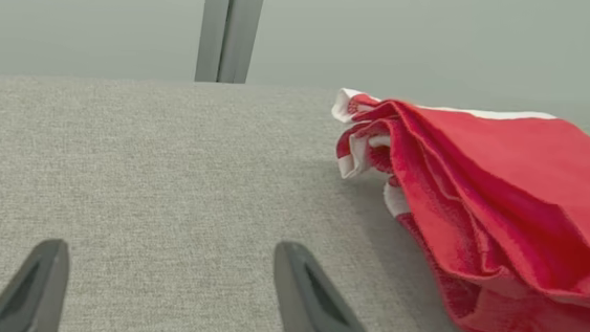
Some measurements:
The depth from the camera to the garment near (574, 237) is 19.4cm.
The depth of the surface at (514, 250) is 19.9cm.
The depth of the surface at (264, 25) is 71.6cm.
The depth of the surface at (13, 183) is 23.1cm.
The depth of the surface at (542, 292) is 19.2cm.
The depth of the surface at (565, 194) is 22.5cm.
